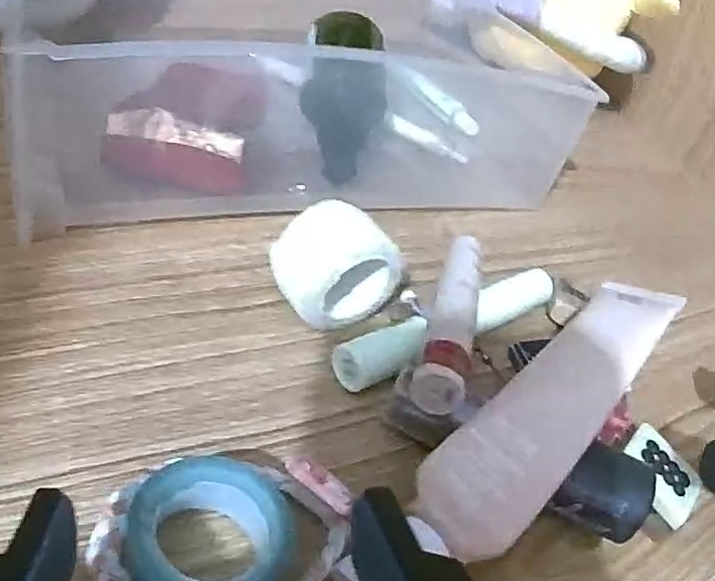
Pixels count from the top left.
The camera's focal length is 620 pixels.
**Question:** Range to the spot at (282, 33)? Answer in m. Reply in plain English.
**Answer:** It's roughly 0.351 meters from the lens.

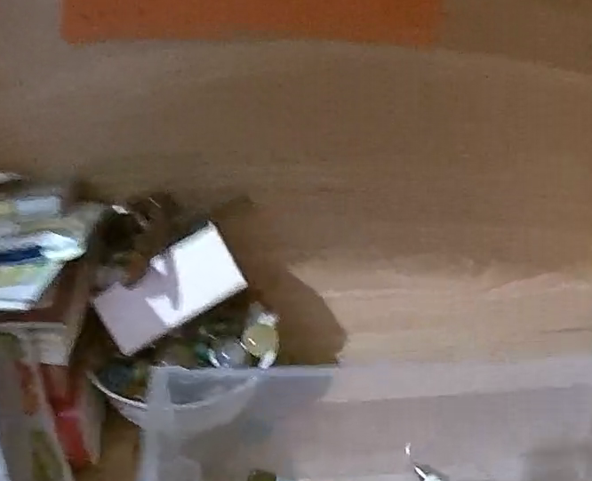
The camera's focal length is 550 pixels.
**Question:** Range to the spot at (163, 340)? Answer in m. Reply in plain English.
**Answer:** It's roughly 0.274 meters from the lens.

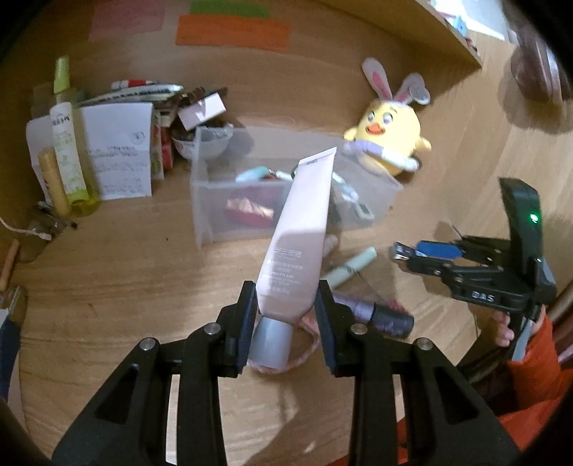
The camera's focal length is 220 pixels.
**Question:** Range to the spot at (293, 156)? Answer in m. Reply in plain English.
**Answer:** It's roughly 0.355 meters from the lens.

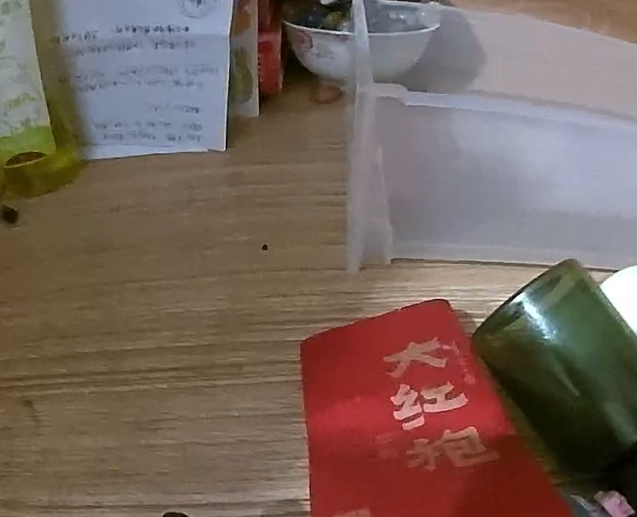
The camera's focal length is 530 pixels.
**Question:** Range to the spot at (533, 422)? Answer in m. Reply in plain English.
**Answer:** It's roughly 0.133 meters from the lens.

